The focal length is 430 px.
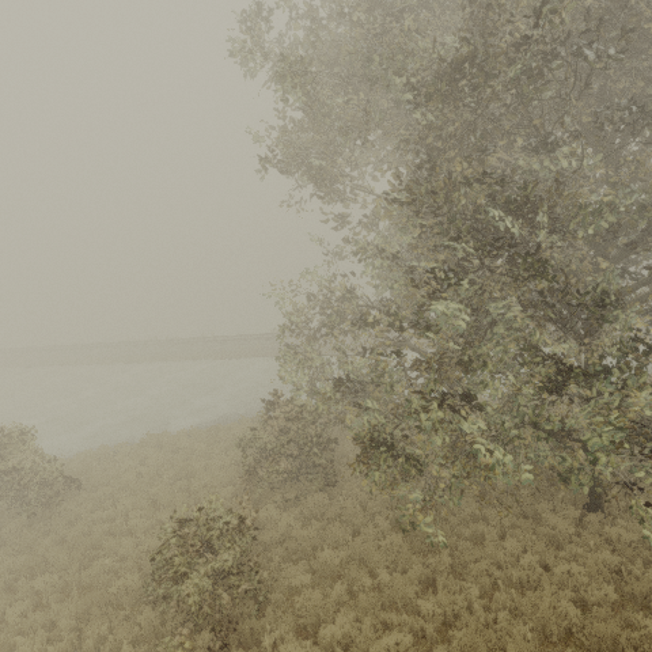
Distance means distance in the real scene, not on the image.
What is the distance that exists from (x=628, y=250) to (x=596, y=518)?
6.60m

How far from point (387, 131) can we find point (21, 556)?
49.6 feet

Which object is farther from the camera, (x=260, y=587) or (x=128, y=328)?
(x=128, y=328)

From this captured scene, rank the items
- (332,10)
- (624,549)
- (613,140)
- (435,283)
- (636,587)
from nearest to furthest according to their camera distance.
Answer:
(435,283), (636,587), (613,140), (624,549), (332,10)

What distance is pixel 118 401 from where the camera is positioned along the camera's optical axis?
26.8 meters

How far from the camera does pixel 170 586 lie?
8.54 metres

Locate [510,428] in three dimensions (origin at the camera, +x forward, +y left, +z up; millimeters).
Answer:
(10492, -4516, -2521)

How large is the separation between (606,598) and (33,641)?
1183 centimetres

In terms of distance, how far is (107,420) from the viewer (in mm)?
23458

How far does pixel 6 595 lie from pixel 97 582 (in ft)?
6.49

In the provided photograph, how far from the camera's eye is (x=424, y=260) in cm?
1151

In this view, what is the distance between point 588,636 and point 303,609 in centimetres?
527

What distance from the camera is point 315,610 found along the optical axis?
8.97m

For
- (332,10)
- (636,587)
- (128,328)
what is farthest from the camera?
(128,328)

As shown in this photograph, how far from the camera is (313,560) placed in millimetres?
10407

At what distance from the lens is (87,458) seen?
56.7 feet

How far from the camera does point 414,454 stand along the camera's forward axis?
34.0 ft

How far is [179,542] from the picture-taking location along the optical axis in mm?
9194

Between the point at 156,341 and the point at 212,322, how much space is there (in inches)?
623

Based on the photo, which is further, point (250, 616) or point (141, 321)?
point (141, 321)

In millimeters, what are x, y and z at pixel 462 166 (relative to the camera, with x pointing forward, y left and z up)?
(7836, -2468, 2867)

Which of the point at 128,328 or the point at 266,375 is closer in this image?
the point at 266,375
